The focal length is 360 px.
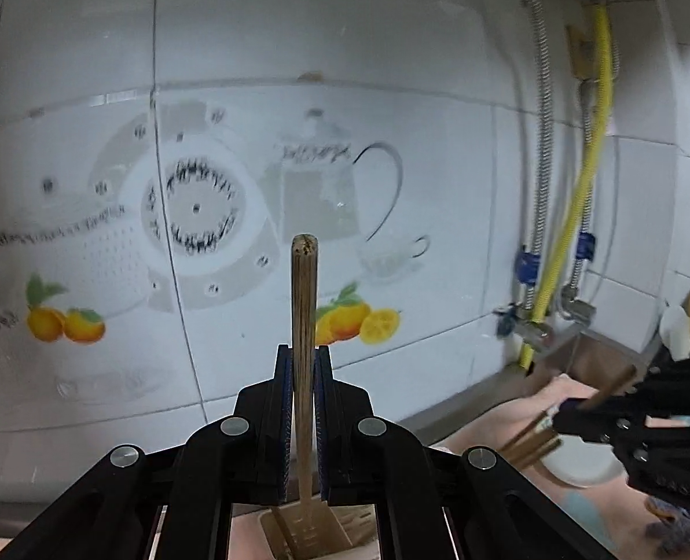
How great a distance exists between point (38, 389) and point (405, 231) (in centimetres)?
35.1

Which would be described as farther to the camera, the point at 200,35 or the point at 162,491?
the point at 200,35

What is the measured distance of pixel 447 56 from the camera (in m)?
0.286

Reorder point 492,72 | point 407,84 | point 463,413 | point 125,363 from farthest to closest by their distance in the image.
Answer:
1. point 463,413
2. point 492,72
3. point 407,84
4. point 125,363

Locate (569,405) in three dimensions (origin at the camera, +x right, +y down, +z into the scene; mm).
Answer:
(138, 76, 176)

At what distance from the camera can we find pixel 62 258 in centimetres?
18.8

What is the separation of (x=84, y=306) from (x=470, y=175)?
367 mm

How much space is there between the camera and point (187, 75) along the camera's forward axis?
0.194m

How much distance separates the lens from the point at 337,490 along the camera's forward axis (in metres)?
0.068

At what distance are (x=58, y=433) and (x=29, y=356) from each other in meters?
0.081

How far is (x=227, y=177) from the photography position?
0.759ft

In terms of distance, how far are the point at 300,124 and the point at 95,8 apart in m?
0.181

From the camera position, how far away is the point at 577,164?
1.479 feet

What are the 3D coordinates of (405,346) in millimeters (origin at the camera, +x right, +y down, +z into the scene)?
(64, 70, 369)

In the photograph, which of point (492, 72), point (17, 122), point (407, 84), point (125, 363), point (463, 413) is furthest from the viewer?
point (463, 413)

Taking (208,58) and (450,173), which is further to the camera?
(450,173)

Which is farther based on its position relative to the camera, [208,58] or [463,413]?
[463,413]

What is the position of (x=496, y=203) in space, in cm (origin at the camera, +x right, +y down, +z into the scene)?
(17.5, -8.4, 37.4)

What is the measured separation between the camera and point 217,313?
0.851ft

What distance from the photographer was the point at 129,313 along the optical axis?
0.225 meters

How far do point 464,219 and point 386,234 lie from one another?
0.332ft

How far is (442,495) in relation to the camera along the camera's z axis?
6.8 cm

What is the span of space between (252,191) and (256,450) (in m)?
0.204
